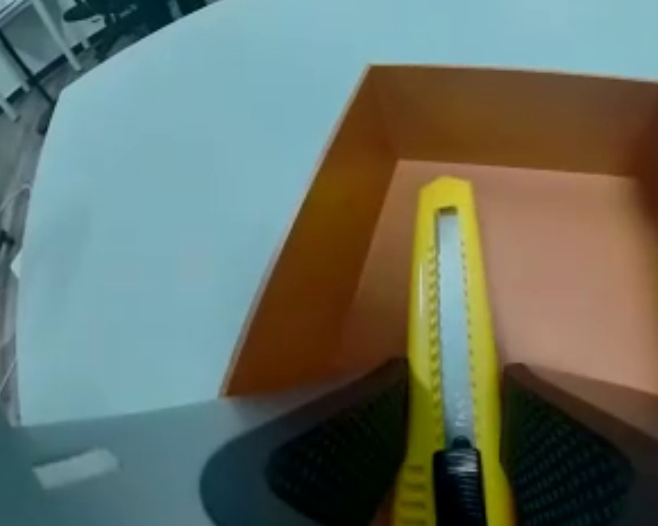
Prompt: What's the distance to the box at (300, 252) from the camera position, in cm? Roughly is fine. Format: JSON
Response: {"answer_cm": 11}

Prompt: Tell me how far into the scene the utility knife sits, measured from the camera. I need it in cm. Roughly is fine. Format: JSON
Response: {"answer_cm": 11}

Prompt: What is the distance between point (509, 214) and point (382, 230), measured point to point, in cm? Roughly is fine. Format: JSON
Response: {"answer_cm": 6}

Prompt: What's the distance from my viewpoint to point (584, 168), in cm? Roughly is fine. Format: JSON
Response: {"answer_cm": 12}

